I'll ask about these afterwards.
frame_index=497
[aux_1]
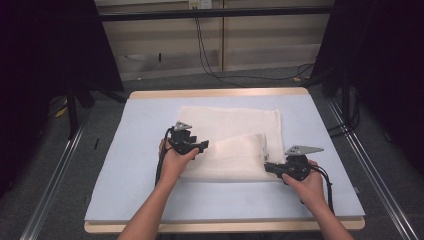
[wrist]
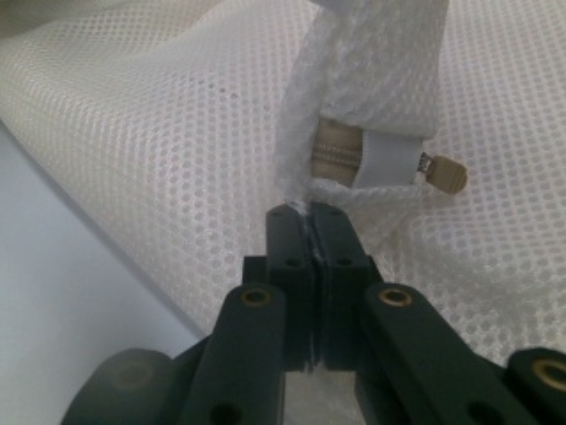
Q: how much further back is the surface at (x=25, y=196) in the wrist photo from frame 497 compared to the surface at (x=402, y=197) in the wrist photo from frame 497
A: 6.4 centimetres
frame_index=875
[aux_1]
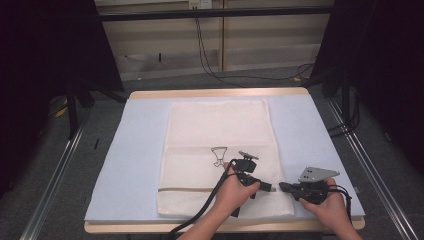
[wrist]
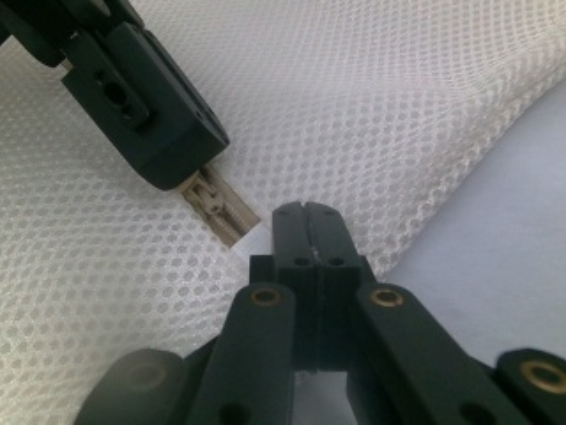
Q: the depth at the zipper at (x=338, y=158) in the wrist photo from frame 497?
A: 10.8 centimetres
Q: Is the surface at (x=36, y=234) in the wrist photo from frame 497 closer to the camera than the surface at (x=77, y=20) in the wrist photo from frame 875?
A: No
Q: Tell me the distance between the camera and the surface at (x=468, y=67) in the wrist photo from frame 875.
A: 13.3 centimetres
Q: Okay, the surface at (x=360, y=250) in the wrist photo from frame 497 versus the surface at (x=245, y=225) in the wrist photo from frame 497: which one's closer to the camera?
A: The surface at (x=360, y=250) in the wrist photo from frame 497
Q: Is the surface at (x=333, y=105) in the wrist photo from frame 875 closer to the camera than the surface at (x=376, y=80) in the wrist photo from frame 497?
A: No
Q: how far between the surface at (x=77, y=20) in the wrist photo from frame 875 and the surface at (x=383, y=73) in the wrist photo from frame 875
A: 9.7 centimetres
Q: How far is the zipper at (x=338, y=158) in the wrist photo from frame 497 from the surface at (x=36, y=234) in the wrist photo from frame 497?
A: 14.0 centimetres
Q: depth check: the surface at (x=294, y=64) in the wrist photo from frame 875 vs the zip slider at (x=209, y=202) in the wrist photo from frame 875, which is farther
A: The surface at (x=294, y=64) in the wrist photo from frame 875
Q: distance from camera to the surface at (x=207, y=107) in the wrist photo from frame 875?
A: 11.2 centimetres
